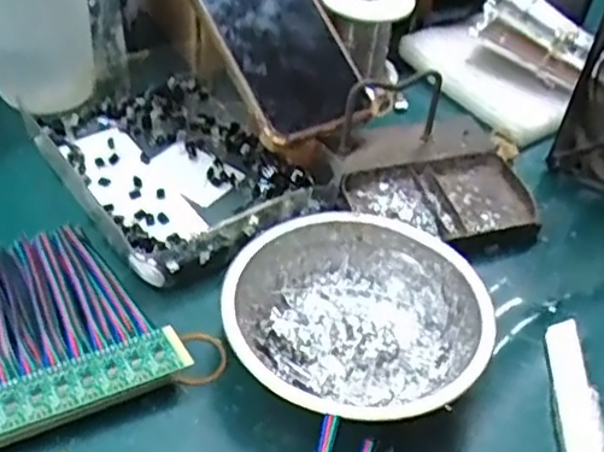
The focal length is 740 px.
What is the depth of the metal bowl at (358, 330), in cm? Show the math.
Endpoints: (221, 322), (496, 322)
True span: about 13.8 cm
Apparent span = 496 - 221 = 275 px
Distance = focal length * true span / apparent span = 740 * 13.8 / 275 = 37.1 cm
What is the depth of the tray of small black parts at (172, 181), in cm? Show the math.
Endpoints: (23, 113), (319, 205)
True span: about 20.1 cm
Apparent span = sqrt((319 - 23)^2 + (205 - 113)^2) = 310 px
Distance = focal length * true span / apparent span = 740 * 20.1 / 310 = 48.0 cm
